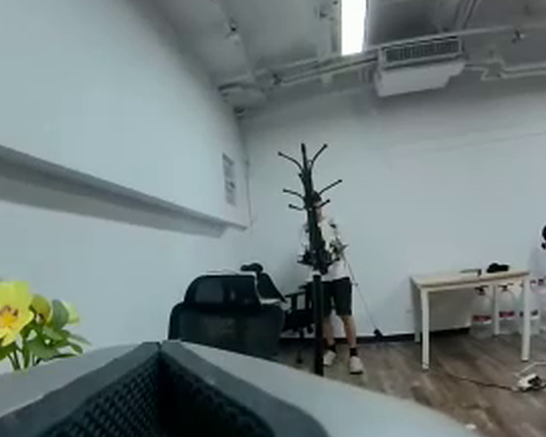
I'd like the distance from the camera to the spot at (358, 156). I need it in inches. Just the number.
156.0

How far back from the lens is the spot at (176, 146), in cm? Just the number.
212.3

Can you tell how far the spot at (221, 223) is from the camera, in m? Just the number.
3.238

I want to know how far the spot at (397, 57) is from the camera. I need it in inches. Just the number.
127.8

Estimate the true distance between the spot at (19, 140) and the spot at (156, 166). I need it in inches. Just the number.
40.2

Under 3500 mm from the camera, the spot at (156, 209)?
yes

